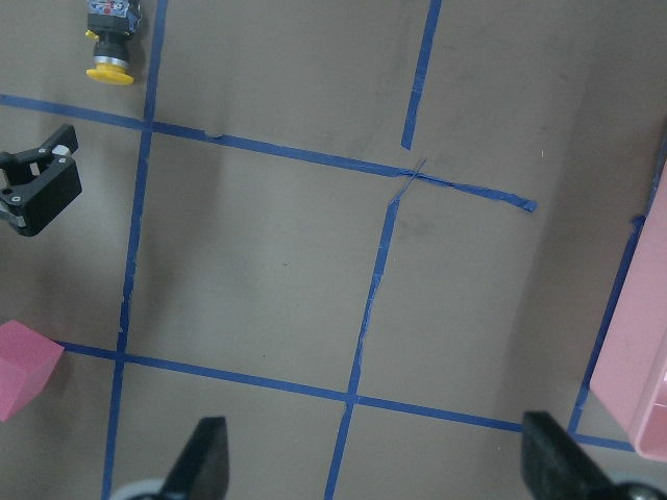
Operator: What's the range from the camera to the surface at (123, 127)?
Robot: roughly 17.9 inches
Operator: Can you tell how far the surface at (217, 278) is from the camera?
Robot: roughly 19.0 inches
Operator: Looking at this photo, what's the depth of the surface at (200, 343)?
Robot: roughly 19.5 inches
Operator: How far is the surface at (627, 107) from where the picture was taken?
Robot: roughly 17.5 inches
